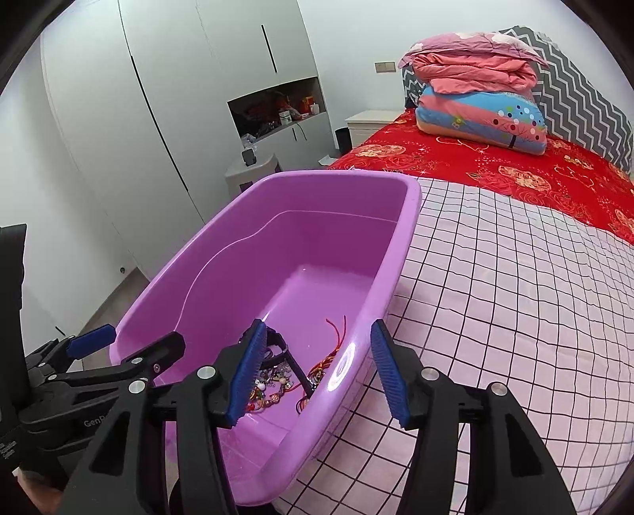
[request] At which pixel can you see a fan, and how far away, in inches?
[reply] I can't spot any fan.
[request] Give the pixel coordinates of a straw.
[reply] I don't see a straw.
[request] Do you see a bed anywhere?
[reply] yes
